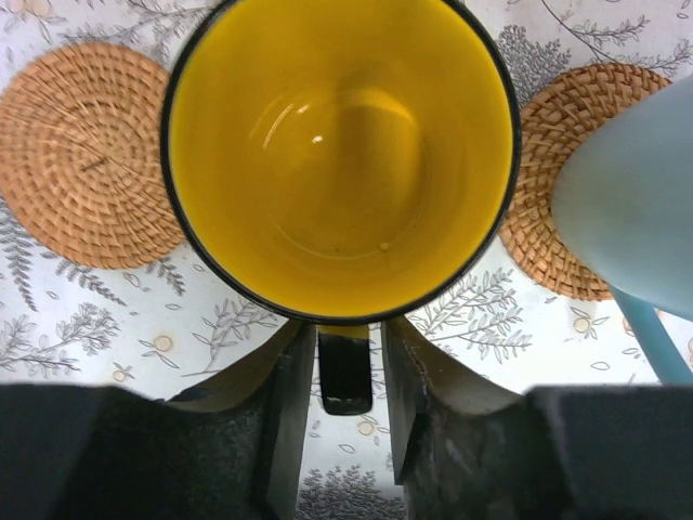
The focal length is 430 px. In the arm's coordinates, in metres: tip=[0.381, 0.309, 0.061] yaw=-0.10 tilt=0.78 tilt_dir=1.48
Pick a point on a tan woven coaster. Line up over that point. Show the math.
Tan woven coaster: pixel (80, 172)
Where the gripper would land: (348, 317)
Offset right in the image ≈ -0.119 m
Offset up in the image ≈ 0.056 m
Image right, in the arm's axes = (cos(yaw), sin(yaw)) = (cos(-0.10), sin(-0.10)) = (0.995, -0.100)
Image up, in the arm's axes = (-sin(yaw), cos(yaw)) = (0.100, 0.995)
Move = offset right * image right + offset up * image up = -0.119 * (0.995, -0.100) + 0.056 * (0.100, 0.995) = (-0.113, 0.068) m
Goal = tip + move = (0.381, 0.309) + (-0.113, 0.068) = (0.268, 0.377) m
Distance to move = sqrt((-0.113)^2 + 0.068^2) = 0.132 m
Lined up before moving (within 0.02 m)? 0.132 >= 0.02, so no
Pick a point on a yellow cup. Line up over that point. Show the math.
Yellow cup: pixel (340, 135)
Where the gripper would land: (348, 317)
Offset right in the image ≈ -0.003 m
Offset up in the image ≈ 0.068 m
Image right, in the arm's axes = (cos(yaw), sin(yaw)) = (cos(-0.10), sin(-0.10)) = (0.995, -0.100)
Image up, in the arm's axes = (-sin(yaw), cos(yaw)) = (0.100, 0.995)
Move = offset right * image right + offset up * image up = -0.003 * (0.995, -0.100) + 0.068 * (0.100, 0.995) = (0.004, 0.068) m
Goal = tip + move = (0.381, 0.309) + (0.004, 0.068) = (0.385, 0.377) m
Distance to move = sqrt(0.004^2 + 0.068^2) = 0.068 m
Lined up before moving (within 0.02 m)? 0.068 >= 0.02, so no
